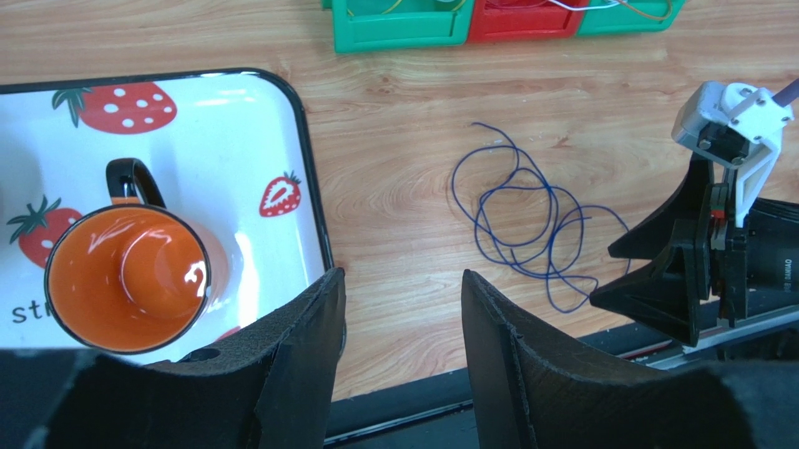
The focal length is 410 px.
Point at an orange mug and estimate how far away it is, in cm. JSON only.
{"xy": [137, 262], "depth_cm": 30.6}
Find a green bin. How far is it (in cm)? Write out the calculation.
Position in the image: (422, 24)
Endpoints: (333, 26), (469, 26)
Span in pixels = 469 - 333 = 136 px
Physical span ~ 11.9 cm
Distance = focal length * physical span / span in pixels = 410 * 11.9 / 136 = 35.9 cm
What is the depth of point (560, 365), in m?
0.07
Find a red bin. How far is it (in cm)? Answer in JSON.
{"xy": [506, 19], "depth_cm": 36.4}
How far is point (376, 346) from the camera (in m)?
0.36
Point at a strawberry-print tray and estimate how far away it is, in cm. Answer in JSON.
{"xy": [212, 126], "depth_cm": 33.2}
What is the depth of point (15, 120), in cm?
29.6
